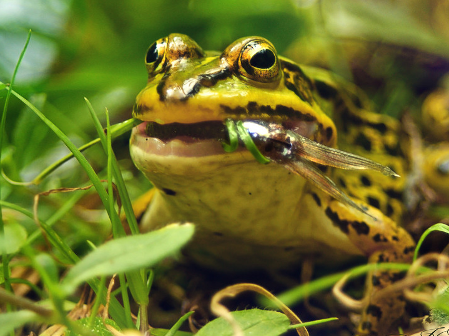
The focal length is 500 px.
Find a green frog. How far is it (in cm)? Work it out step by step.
Pixel: (269, 191)
Edge pixels: (147, 70), (410, 260)
Size in pixels = √((410 - 147)² + (260 - 70)²) = 324 px
Physical size ≈ 5.3 cm
Depth = focal length · physical size / size in pixels = 500 · 5.3 / 324 = 8.2 cm
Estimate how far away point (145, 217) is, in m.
0.09
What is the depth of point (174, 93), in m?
0.07
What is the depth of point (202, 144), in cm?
7.1
